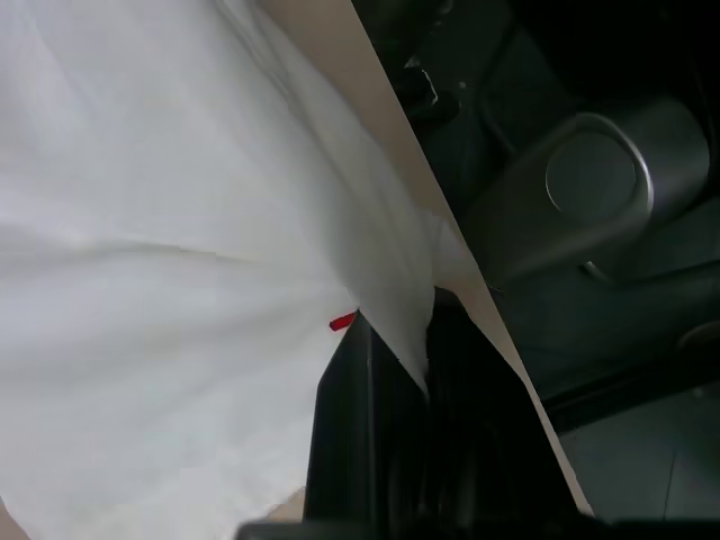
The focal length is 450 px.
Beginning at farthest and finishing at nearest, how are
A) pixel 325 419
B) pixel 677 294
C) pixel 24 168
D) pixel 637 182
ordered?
pixel 677 294 > pixel 637 182 > pixel 24 168 > pixel 325 419

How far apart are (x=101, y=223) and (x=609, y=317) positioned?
0.88 metres

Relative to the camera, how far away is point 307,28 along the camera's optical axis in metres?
0.11

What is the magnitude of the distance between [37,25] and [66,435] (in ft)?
0.48

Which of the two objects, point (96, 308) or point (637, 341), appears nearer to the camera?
point (96, 308)

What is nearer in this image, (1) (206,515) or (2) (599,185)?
(1) (206,515)

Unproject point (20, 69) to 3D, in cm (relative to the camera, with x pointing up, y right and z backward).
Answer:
(6.6, -11.0, -14.4)

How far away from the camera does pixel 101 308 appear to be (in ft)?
0.51

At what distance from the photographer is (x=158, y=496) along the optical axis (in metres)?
0.17

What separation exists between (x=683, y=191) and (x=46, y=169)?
0.33 metres

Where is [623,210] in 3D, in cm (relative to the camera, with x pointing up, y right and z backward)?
(3.8, 16.7, -27.9)

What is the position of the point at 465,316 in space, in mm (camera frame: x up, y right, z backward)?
(-7, 17, -72)

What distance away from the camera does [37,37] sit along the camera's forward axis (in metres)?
0.14

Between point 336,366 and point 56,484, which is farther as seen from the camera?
point 56,484

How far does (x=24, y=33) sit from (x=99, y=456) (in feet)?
0.50

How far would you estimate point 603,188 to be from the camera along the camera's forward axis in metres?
0.28

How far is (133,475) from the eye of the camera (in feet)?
0.56

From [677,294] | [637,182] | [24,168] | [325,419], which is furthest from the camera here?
[677,294]

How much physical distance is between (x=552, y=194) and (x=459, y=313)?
270 millimetres

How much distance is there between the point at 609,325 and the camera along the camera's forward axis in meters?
0.81

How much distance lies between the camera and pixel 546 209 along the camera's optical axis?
32.2 cm

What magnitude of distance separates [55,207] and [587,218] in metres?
0.29

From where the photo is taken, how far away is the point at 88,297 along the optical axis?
155 millimetres
